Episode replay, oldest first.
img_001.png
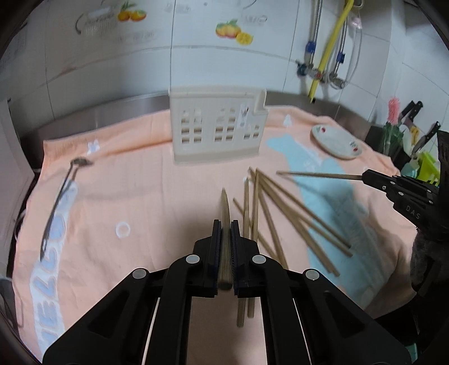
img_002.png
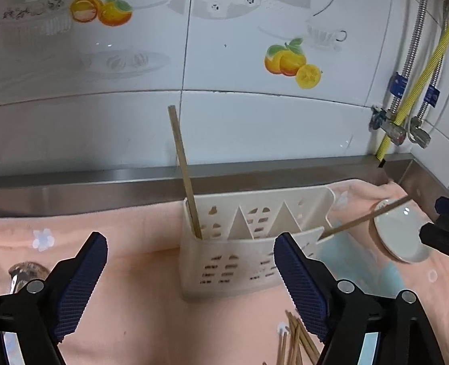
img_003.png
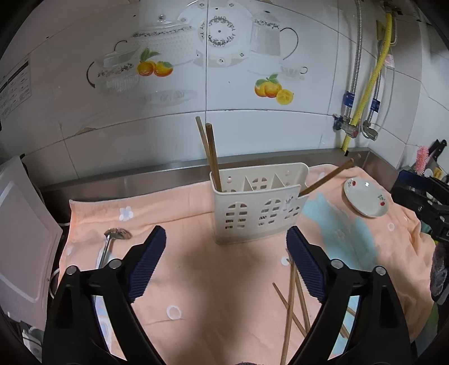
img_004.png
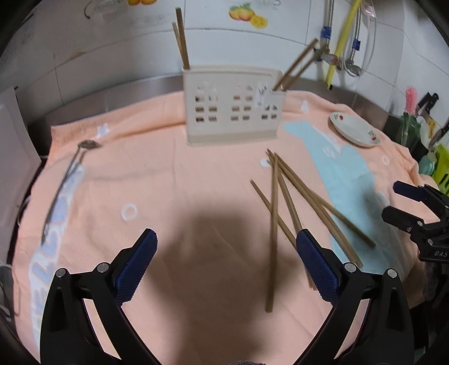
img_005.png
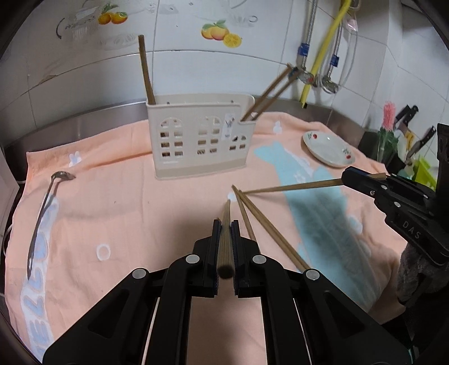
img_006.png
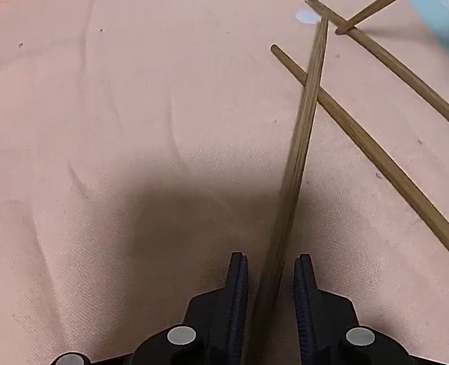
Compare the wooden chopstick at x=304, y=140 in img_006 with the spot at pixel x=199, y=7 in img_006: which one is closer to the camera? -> The wooden chopstick at x=304, y=140 in img_006.
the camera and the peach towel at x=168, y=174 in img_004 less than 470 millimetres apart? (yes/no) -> Yes.
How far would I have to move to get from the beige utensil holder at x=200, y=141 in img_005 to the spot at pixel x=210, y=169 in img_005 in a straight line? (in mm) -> 69 millimetres.
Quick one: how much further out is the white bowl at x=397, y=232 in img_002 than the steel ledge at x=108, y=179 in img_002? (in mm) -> 174 millimetres.
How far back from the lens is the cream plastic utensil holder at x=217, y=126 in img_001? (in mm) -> 300 millimetres.
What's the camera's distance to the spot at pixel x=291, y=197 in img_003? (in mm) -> 291 millimetres.
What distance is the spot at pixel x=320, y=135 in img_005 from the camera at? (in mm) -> 517 millimetres.
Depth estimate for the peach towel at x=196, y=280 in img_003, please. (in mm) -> 270 millimetres.
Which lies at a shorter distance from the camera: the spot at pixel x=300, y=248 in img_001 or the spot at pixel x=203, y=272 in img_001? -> The spot at pixel x=203, y=272 in img_001.
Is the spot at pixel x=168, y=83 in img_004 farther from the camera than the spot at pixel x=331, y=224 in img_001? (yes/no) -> Yes.
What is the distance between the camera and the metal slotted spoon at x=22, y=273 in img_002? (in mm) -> 226 millimetres.
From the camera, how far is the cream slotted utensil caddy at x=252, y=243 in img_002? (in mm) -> 231 millimetres.
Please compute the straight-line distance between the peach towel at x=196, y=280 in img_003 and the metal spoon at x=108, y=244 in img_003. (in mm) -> 201 millimetres.
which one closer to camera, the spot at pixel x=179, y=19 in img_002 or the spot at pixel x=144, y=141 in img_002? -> The spot at pixel x=179, y=19 in img_002.
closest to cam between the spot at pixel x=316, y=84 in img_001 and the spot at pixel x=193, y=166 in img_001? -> The spot at pixel x=193, y=166 in img_001.
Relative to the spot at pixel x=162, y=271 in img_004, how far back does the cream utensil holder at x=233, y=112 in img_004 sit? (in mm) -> 125 millimetres.
